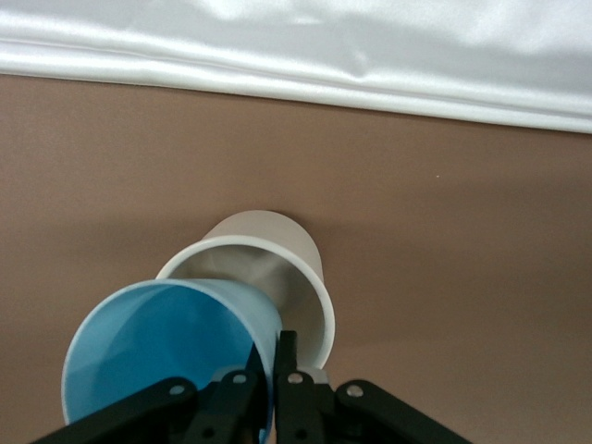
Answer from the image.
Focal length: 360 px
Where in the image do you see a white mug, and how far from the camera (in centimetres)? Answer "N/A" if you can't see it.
(x=277, y=277), 24.2 centimeters
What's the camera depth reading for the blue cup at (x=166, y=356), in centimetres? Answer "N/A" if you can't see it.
It's 18.2 centimeters away.
